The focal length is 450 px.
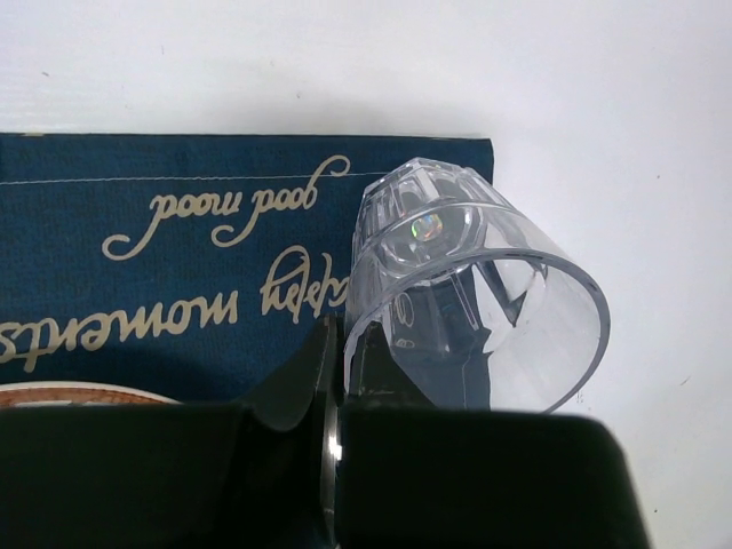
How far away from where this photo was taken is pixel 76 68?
0.17 metres

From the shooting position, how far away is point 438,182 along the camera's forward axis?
21.4cm

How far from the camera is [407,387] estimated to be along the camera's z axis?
89 mm

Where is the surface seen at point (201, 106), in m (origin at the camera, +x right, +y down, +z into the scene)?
(-0.072, -0.075, 0.195)

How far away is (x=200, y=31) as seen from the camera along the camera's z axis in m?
0.19

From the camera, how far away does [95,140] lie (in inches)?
7.07

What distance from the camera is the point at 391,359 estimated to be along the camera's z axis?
10.6 centimetres

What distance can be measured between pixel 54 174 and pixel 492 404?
0.641ft

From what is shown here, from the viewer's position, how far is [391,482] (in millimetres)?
30

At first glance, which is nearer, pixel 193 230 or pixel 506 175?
pixel 193 230

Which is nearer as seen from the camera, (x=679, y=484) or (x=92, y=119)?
(x=92, y=119)

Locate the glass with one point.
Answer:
(475,286)

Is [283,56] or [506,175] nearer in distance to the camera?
[283,56]

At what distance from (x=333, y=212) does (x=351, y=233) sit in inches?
0.58

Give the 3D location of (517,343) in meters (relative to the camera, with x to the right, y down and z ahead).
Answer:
(0.063, 0.027, 0.187)

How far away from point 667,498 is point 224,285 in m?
0.41

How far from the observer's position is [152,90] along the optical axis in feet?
0.61

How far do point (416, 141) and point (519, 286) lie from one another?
0.323ft
